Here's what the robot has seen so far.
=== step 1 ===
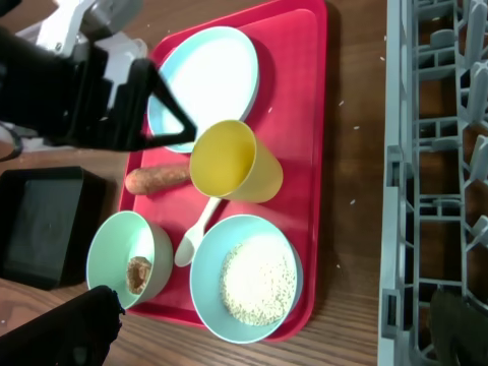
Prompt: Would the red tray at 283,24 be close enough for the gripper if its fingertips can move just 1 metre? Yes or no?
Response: yes

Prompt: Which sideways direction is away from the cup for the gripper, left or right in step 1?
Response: right

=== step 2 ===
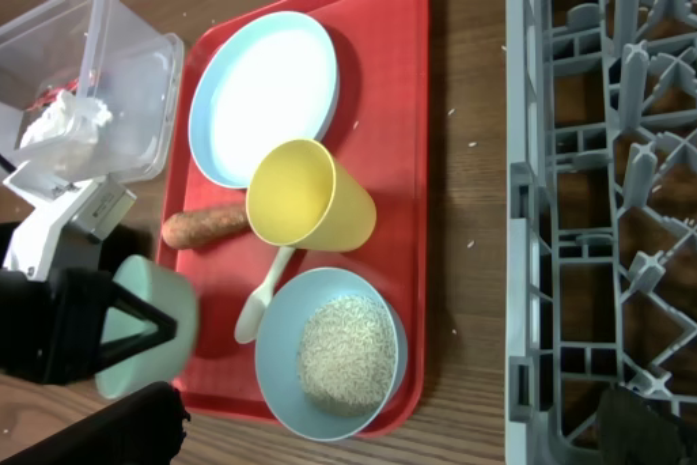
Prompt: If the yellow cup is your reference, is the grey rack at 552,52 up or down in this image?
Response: up

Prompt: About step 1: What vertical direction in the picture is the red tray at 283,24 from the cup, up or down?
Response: up

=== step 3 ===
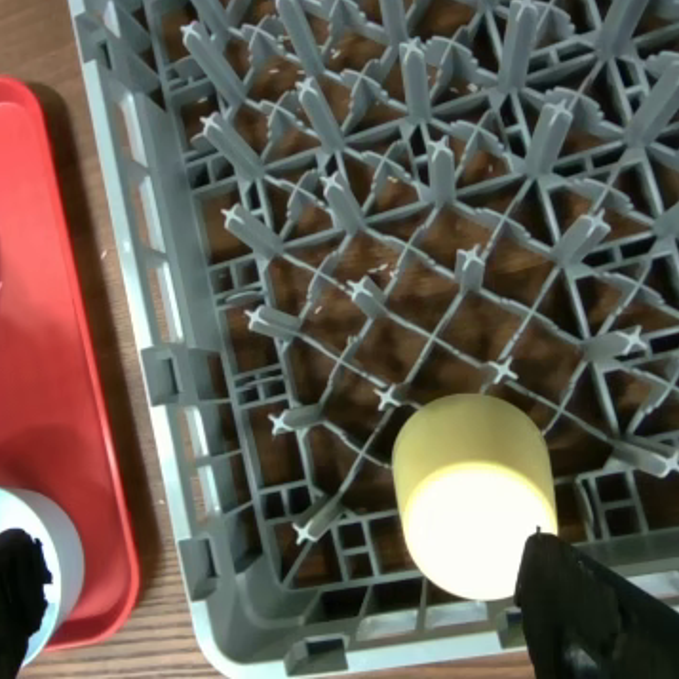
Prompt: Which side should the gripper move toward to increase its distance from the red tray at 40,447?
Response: right

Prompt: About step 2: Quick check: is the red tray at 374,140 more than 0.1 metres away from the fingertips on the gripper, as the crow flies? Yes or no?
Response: yes

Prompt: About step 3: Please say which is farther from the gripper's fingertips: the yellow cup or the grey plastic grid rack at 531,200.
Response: grey plastic grid rack

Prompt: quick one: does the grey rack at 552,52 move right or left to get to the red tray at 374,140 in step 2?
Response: left

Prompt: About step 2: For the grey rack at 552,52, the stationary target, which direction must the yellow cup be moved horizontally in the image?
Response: right

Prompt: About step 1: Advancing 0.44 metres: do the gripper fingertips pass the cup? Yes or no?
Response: yes

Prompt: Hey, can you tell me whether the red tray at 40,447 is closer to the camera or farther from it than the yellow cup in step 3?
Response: farther

